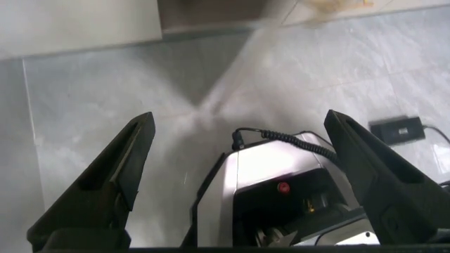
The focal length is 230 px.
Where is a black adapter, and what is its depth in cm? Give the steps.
Position in the image: (397, 129)
Edge pixels: (396, 117), (401, 143)
Size in pixels = sqrt((401 - 396)^2 + (143 - 117)^2) = 26 px
Actual size ≈ 10.3 cm
Depth = focal length * actual size / size in pixels = 230 * 10.3 / 26 = 91.1 cm
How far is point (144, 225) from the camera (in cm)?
71.5
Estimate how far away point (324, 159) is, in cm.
59.4
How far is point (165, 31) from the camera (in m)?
0.66
